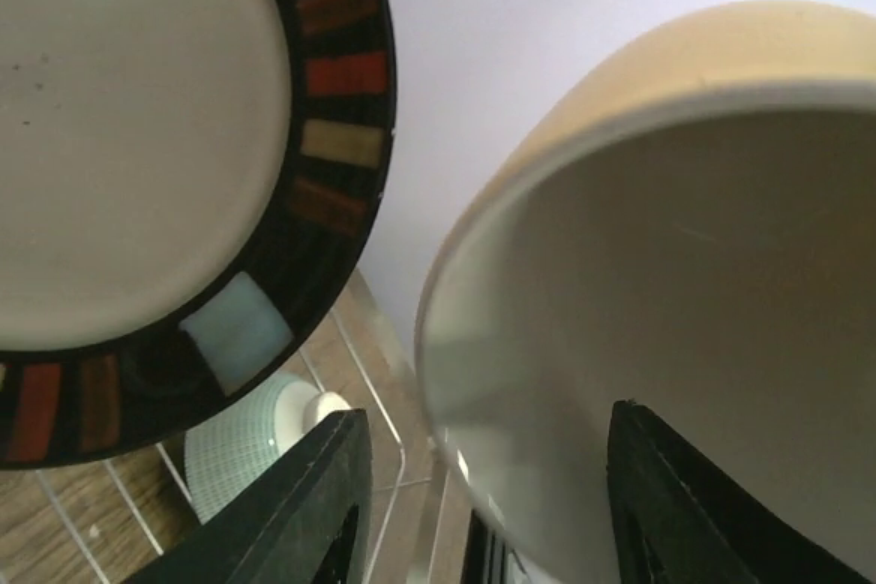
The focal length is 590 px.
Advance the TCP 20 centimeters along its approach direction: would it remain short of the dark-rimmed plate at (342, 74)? no
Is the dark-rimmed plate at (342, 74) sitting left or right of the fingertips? left
